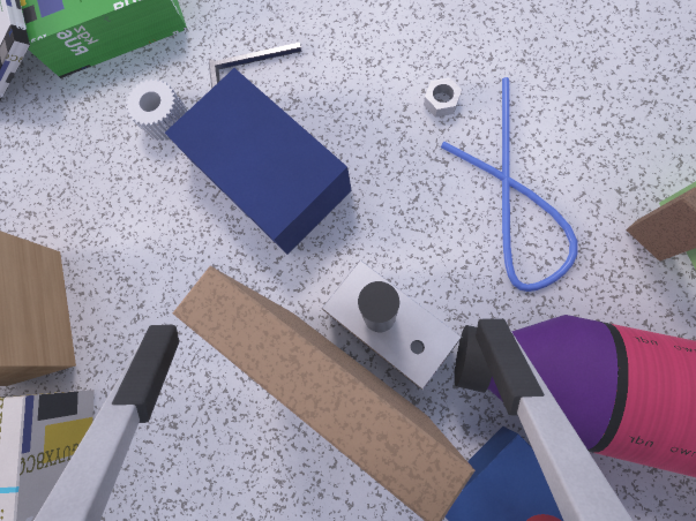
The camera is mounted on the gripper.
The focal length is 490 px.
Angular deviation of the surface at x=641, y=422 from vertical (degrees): 66
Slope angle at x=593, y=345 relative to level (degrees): 31
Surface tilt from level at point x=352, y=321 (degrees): 0
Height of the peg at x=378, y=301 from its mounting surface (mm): 57
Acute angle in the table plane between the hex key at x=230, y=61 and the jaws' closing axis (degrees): 9
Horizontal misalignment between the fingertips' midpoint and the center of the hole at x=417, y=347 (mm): 35
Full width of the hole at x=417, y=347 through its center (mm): 7
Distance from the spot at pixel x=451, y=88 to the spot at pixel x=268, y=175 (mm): 124
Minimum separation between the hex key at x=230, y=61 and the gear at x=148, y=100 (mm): 19
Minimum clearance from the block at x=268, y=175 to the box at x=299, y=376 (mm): 35
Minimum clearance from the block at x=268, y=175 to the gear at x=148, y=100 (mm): 18
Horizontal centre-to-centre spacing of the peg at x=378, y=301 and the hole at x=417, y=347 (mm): 23
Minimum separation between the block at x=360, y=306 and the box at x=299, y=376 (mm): 9
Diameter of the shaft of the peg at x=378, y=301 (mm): 16
